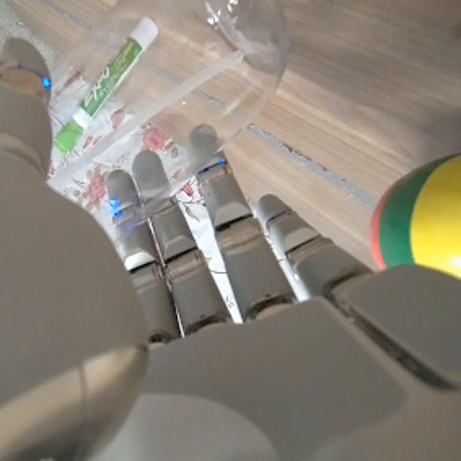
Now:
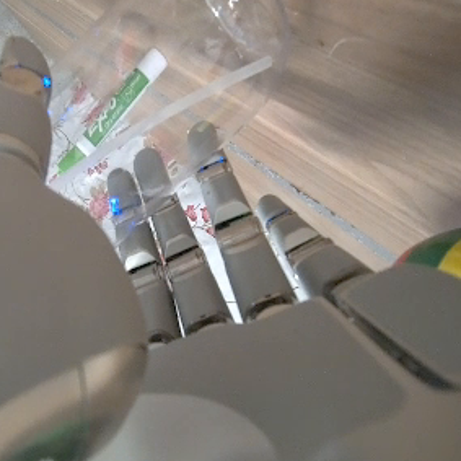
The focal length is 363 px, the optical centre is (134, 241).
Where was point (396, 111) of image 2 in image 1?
[378, 47]
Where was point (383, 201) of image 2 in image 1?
[371, 147]
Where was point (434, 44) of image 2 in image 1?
out of view
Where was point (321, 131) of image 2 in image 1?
[309, 80]
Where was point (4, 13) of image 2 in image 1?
out of view
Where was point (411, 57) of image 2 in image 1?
out of view
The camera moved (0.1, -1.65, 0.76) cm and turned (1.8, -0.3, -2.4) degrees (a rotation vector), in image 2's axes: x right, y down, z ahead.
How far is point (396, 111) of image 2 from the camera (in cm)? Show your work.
Same point in image 1: (378, 47)
Lens distortion: small, but non-square pixels can throw off triangulation
Depth ≈ 13.7 cm
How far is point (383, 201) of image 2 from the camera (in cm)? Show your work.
Same point in image 1: (371, 147)
Lens distortion: small, but non-square pixels can throw off triangulation
Depth ≈ 19.6 cm
